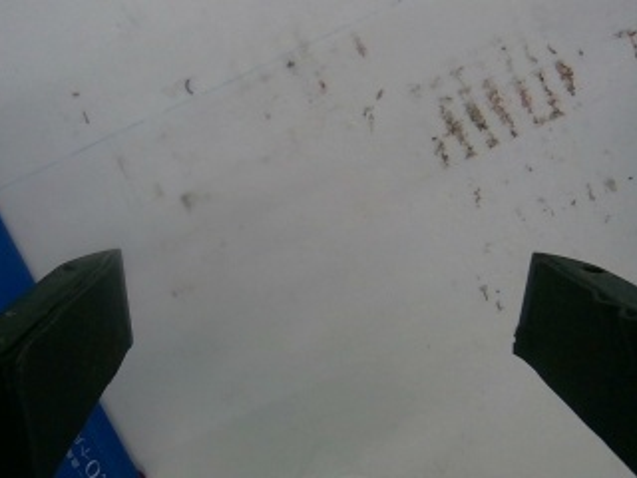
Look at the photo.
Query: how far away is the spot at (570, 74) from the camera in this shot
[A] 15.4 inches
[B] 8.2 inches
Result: B
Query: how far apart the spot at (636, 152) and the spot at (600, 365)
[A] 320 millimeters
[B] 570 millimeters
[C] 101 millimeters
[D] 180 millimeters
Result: D
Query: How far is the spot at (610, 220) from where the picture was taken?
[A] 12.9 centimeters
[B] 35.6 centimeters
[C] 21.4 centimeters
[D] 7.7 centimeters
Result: C
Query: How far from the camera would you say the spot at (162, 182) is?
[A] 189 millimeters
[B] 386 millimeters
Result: A
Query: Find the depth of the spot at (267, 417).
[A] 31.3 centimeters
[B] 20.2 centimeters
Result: B
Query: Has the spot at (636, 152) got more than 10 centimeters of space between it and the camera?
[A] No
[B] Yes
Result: B
